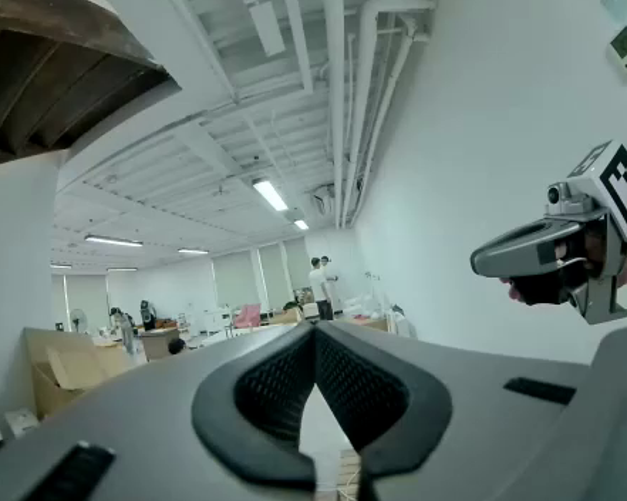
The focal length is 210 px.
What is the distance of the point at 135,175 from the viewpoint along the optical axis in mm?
1903

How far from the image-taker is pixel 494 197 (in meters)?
0.808

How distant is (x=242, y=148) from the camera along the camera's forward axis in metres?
2.010

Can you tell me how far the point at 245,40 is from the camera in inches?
33.90

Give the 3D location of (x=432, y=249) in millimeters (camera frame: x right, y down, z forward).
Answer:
(972, 14, 1640)

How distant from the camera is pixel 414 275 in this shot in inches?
87.21

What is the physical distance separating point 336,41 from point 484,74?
2.183 feet

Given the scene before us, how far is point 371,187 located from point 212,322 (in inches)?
205.90

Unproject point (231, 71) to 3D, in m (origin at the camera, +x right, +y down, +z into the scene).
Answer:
(-0.473, -1.007, 0.921)

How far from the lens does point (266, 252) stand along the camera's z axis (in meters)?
5.437

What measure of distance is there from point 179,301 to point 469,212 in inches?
237.61

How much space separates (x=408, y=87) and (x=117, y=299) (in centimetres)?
709.0

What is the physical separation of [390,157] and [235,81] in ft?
5.302

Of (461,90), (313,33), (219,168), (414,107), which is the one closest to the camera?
(461,90)

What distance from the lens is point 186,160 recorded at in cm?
193.4

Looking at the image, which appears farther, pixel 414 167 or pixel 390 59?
pixel 414 167

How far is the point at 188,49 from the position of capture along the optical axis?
64.8 cm

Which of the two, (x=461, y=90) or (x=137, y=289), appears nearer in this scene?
(x=461, y=90)

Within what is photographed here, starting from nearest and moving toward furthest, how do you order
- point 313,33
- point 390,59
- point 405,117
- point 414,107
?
point 313,33, point 390,59, point 414,107, point 405,117

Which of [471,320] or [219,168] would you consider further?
[219,168]

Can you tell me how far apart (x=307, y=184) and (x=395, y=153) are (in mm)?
1773

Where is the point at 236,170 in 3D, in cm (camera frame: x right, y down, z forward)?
(-86.9, -89.3, 221.6)

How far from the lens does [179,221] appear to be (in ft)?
11.368
